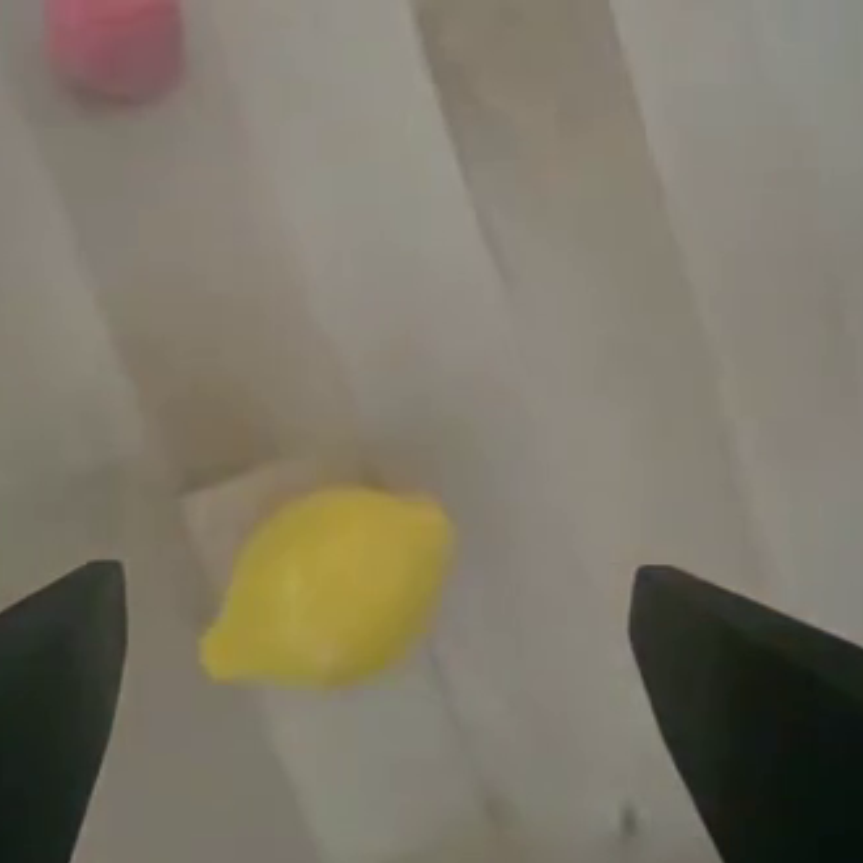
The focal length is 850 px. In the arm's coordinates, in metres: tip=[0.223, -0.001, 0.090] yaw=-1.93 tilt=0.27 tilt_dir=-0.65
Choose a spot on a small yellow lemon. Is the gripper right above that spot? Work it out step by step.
Small yellow lemon: at (330, 581)
Spot straight below the gripper: (338, 520)
Error right in the image ≈ -0.002 m
Error up in the image ≈ -0.011 m
Image right, in the arm's axes = (cos(yaw), sin(yaw)) = (cos(-1.93), sin(-1.93)) = (-0.352, -0.936)
Image up, in the arm's axes = (-sin(yaw), cos(yaw)) = (0.936, -0.352)
Move = error right × image right + error up × image up = -0.002 × (-0.352, -0.936) + (-0.011) × (0.936, -0.352) = (-0.010, 0.006) m
Goal = tip + move = (0.223, -0.001) + (-0.010, 0.006) = (0.213, 0.005) m
Distance to move = √((-0.010)² + 0.006²) = 0.012 m
Lined up (within 0.02 m)? 0.012 < 0.02, so yes
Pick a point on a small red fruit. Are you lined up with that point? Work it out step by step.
Small red fruit: at (113, 45)
Spot straight below the gripper: (338, 520)
Error right in the image ≈ -0.047 m
Error up in the image ≈ 0.103 m
Image right, in the arm's axes = (cos(yaw), sin(yaw)) = (cos(-1.93), sin(-1.93)) = (-0.352, -0.936)
Image up, in the arm's axes = (-sin(yaw), cos(yaw)) = (0.936, -0.352)
Move = error right × image right + error up × image up = -0.047 × (-0.352, -0.936) + 0.103 × (0.936, -0.352) = (0.113, 0.008) m
Goal = tip + move = (0.223, -0.001) + (0.113, 0.008) = (0.336, 0.007) m
Distance to move = √(0.113² + 0.008²) = 0.113 m
Lined up (within 0.02 m)? 0.113 ≥ 0.02, so no
